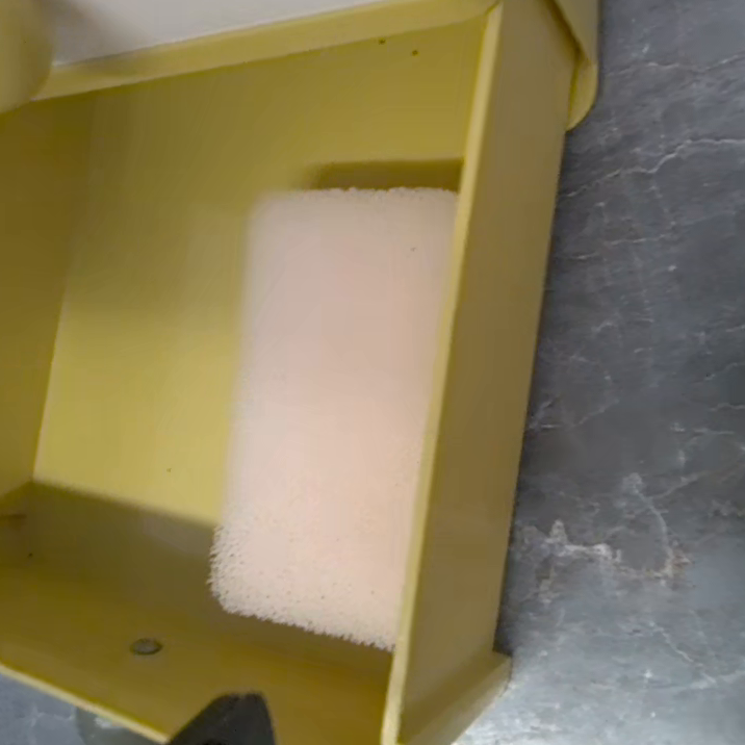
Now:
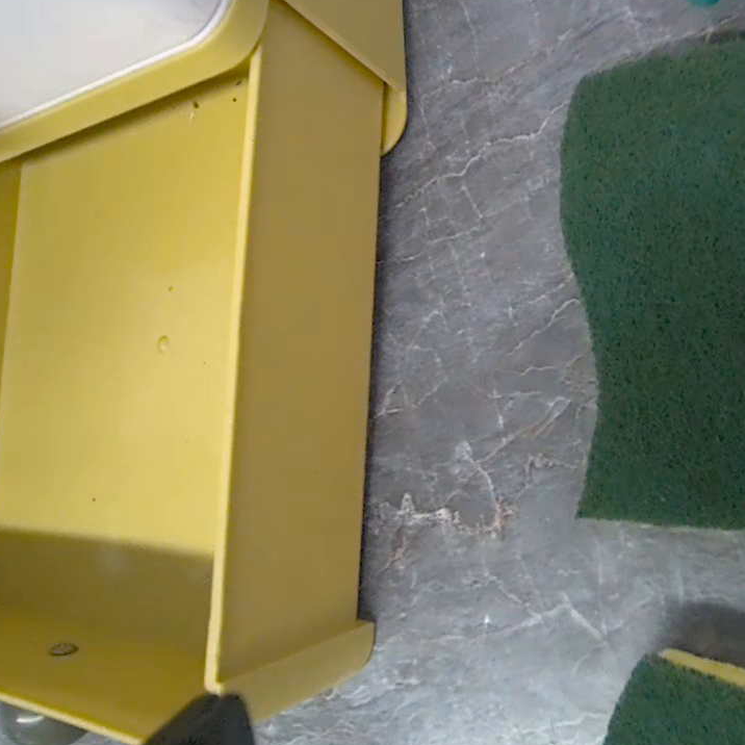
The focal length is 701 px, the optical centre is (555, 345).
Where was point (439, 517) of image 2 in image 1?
[597, 553]
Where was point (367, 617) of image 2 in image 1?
[504, 650]
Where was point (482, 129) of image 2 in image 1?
[682, 124]
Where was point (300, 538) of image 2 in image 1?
[465, 571]
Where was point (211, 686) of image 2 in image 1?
out of view
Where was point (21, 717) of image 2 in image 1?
[98, 721]
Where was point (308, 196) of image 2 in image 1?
[513, 181]
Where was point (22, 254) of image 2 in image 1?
[92, 176]
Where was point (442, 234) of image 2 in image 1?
[625, 236]
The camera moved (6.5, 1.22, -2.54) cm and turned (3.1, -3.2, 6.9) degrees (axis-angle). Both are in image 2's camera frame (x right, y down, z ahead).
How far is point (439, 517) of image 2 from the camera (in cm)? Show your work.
Match in image 1: (597, 553)
Lens distortion: small, but non-square pixels can throw off triangulation
Depth by eye ~ 21.5 cm
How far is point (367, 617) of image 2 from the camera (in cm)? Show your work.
Match in image 1: (504, 650)
Lens distortion: small, but non-square pixels can throw off triangulation
Depth by eye ~ 22.0 cm
